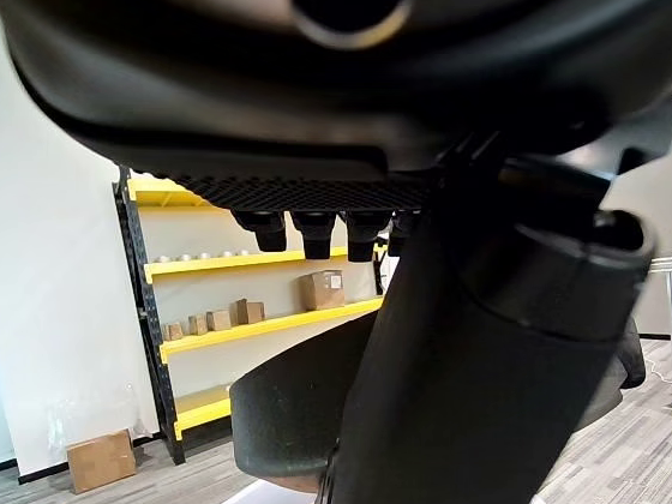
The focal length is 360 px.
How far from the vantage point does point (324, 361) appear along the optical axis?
12.2 cm

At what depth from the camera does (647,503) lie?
38.38 inches

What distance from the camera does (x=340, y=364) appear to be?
115mm

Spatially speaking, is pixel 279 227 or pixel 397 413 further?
pixel 279 227

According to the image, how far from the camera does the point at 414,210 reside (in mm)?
91

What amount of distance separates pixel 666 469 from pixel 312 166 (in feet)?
5.448

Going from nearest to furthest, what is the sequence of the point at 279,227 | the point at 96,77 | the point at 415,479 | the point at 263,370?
the point at 96,77 → the point at 415,479 → the point at 279,227 → the point at 263,370

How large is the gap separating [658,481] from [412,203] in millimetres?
1556

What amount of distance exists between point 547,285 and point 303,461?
9.0cm

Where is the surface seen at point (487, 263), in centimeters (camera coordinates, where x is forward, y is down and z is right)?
(6.3, 0.2, 2.6)

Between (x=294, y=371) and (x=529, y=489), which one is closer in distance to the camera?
(x=529, y=489)

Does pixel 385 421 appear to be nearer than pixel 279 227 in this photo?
Yes

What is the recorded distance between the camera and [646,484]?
3.472 ft

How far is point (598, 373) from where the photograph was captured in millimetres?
65

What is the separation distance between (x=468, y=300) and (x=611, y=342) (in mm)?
26

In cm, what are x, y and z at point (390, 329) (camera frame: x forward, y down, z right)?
(7.8, 1.7, 1.2)

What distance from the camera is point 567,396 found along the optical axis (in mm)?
66

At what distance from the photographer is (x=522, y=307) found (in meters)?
0.062

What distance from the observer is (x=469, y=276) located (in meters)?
0.064

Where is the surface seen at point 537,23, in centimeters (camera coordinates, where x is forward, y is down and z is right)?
(5.3, -3.1, 2.8)

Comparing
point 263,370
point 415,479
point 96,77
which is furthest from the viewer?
point 263,370

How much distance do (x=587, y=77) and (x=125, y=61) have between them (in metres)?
0.067
